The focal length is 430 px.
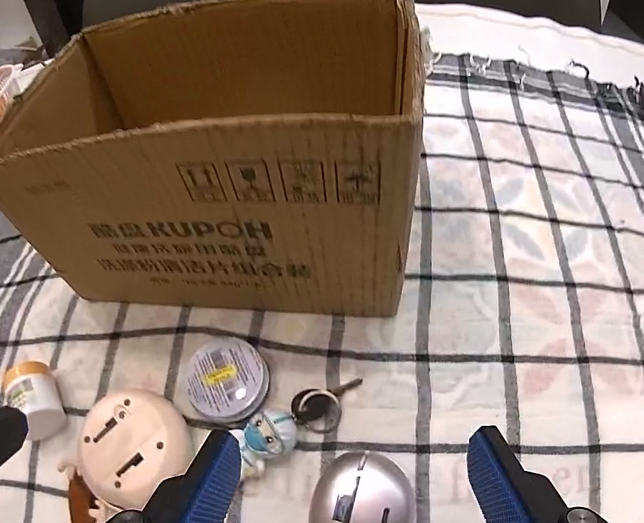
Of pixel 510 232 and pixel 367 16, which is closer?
pixel 367 16

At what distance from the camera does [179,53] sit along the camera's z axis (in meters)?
0.267

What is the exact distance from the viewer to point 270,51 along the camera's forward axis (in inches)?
10.41

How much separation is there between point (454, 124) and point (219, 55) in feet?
0.703

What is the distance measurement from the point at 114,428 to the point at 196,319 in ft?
0.308

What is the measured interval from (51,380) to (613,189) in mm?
468

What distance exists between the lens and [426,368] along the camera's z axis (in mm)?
241

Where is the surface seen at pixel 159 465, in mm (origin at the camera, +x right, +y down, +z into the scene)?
(-86, 102, 191)

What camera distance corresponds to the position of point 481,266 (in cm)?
27.8

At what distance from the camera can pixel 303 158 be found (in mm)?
156

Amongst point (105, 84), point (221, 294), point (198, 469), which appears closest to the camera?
point (198, 469)

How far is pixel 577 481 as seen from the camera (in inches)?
7.46

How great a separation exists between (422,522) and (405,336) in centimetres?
11.1

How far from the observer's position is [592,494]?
0.183 m

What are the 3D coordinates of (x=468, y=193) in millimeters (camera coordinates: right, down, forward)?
(112, -55, 316)

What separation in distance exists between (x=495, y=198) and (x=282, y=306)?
0.600ft

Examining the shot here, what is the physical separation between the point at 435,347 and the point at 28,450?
0.290 metres

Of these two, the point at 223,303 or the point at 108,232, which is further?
the point at 223,303

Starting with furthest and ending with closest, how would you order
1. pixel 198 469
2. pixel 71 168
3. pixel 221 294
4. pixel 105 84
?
1. pixel 105 84
2. pixel 221 294
3. pixel 71 168
4. pixel 198 469

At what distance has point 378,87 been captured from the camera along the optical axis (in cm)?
27.9

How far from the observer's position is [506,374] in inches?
9.17

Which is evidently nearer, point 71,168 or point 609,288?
point 71,168

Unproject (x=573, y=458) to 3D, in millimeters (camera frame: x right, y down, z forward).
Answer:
(146, 110, 198)
